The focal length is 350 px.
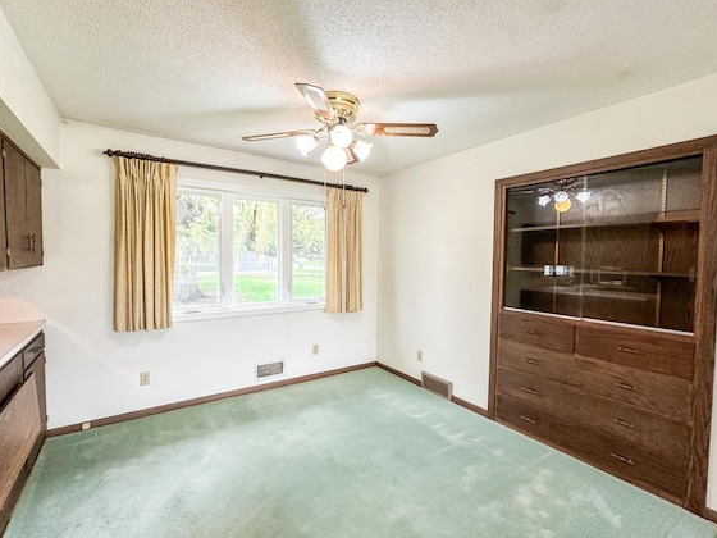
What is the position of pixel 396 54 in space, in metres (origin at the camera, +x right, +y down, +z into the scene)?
(0.19, -1.12, 1.83)

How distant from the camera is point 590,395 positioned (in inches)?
102

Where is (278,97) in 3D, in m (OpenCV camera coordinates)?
(-0.55, -1.16, 2.34)

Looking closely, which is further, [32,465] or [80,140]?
[80,140]

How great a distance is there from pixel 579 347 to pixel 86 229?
4039 millimetres

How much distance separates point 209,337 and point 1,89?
7.99 ft

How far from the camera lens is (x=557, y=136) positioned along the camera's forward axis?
2796mm

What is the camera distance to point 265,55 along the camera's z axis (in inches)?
72.3

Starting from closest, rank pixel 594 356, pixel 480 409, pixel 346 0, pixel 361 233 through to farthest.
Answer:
pixel 346 0, pixel 594 356, pixel 480 409, pixel 361 233

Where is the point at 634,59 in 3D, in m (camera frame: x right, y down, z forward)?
(1.46, -1.11, 1.91)

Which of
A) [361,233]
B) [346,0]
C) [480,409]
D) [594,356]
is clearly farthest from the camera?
[361,233]

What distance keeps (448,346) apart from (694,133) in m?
2.47

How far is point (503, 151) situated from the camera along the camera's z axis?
124 inches

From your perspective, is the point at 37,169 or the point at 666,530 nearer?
the point at 666,530

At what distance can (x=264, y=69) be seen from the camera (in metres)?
1.98

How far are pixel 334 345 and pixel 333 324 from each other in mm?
261

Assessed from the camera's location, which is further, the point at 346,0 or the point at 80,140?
the point at 80,140

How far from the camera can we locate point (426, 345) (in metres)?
3.95

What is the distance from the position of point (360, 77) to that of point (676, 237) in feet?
7.42

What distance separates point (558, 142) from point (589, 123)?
23 cm

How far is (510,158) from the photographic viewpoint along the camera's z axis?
3.12 meters

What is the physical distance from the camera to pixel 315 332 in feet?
13.6

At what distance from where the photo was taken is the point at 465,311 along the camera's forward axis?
3.53m
